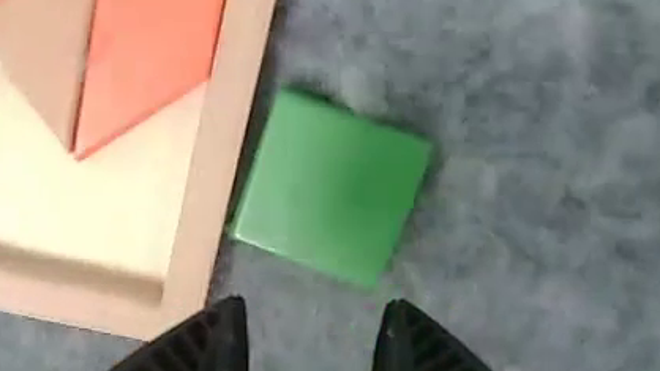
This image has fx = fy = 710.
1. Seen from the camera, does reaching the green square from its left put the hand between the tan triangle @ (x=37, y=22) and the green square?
yes
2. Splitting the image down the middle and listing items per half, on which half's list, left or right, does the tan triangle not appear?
right
